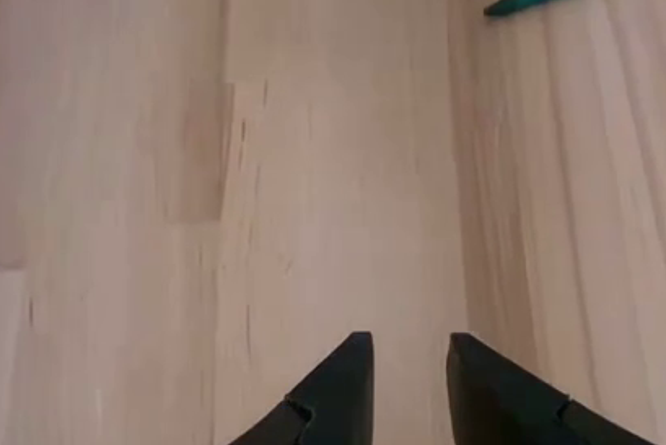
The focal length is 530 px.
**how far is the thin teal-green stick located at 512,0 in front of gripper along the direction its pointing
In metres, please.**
0.202

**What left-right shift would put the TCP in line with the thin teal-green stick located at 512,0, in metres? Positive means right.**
0.065

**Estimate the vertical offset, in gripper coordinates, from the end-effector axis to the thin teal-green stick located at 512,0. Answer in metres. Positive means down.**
-0.086

